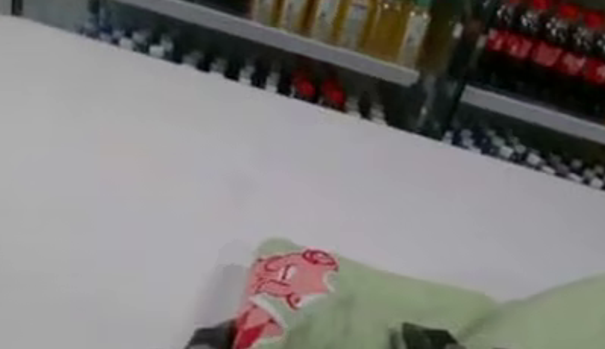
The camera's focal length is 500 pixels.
Checking the spot at pixel (x=78, y=41) against the spot at pixel (x=454, y=267), the one with less depth is the spot at pixel (x=454, y=267).
Checking the spot at pixel (x=531, y=90) against the spot at pixel (x=138, y=99), the one with less depth is the spot at pixel (x=138, y=99).
Checking the spot at pixel (x=579, y=87) against the spot at pixel (x=41, y=201), the one with less depth is the spot at pixel (x=41, y=201).
From where the picture was taken, the spot at pixel (x=502, y=5) is about 1.21 metres away.
As the crow flies, the spot at pixel (x=78, y=41) to the spot at pixel (x=579, y=87) is 1.21 metres.
